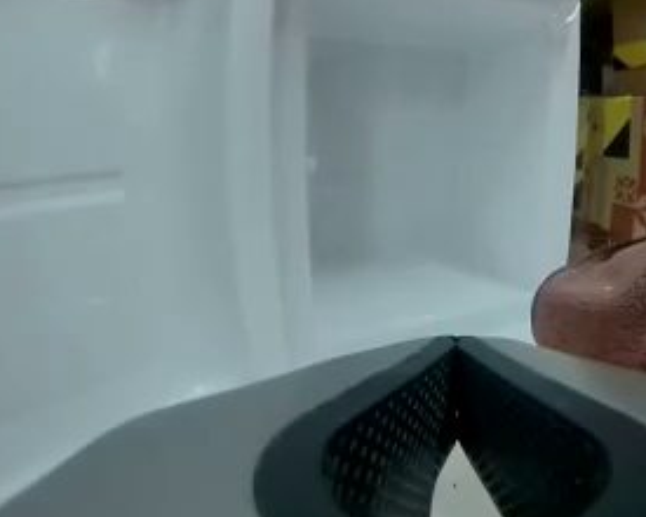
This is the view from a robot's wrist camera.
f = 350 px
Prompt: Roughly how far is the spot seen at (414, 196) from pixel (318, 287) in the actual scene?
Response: 16.4 cm

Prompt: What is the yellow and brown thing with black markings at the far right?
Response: It looks like a cardboard box, or a stack of them, with yellow and black printing.

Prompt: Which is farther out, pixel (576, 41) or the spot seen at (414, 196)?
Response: The spot seen at (414, 196)

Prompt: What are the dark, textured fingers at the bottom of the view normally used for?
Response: Gripping and picking things up

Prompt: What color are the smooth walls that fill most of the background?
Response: Glossy white

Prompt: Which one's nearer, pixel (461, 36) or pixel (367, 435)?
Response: Pixel (367, 435)

